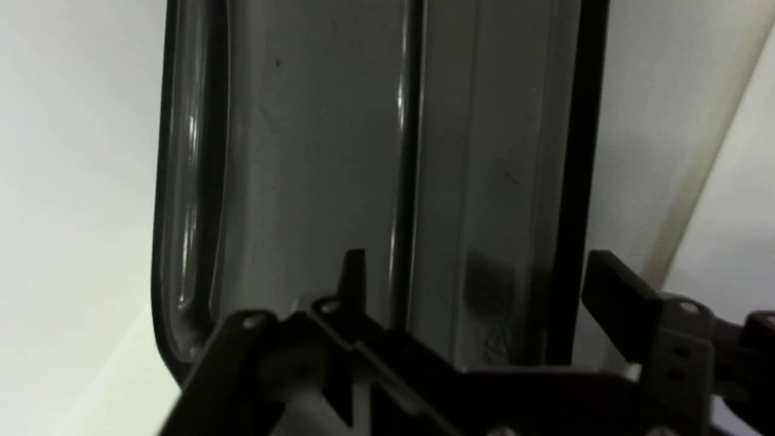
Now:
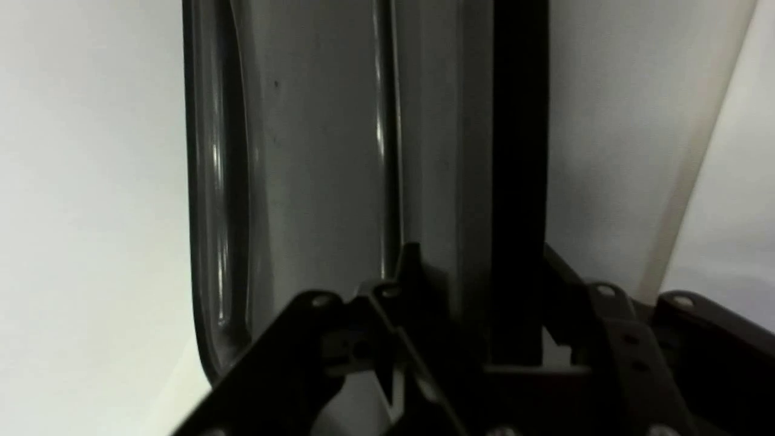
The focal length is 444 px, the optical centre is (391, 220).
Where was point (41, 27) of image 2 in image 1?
out of view
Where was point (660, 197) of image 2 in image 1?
[659, 213]
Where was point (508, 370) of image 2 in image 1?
on the gripper
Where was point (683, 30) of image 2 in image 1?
[695, 47]
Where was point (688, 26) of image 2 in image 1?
[700, 44]
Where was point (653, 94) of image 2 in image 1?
[659, 108]
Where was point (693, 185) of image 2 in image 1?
[694, 204]
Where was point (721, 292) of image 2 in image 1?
hidden
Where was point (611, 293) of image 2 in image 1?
on the gripper
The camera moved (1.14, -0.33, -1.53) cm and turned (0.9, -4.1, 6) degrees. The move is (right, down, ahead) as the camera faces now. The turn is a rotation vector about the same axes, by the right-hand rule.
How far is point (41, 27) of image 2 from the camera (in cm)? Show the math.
Same point in image 1: out of view, so can't triangulate
Depth ~ 50.6 cm
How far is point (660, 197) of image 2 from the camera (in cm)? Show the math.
Same point in image 1: (659, 213)
Lens distortion: small
Corrected for the turn = (659, 213) rotated by (-0.9, 4.1, -6) degrees = (702, 189)
Disparity in x = 702 - 660 = 42 px
Pixels from centre = 702 - 391 = 311 px
Depth = (focal length * move right - pixels from centre * move ahead) / disparity = (444 * 1.14 - 311 * (-1.53)) / 42 = (506.16 - (-475.83)) / 42 = 981.99 / 42 = 23.4 cm
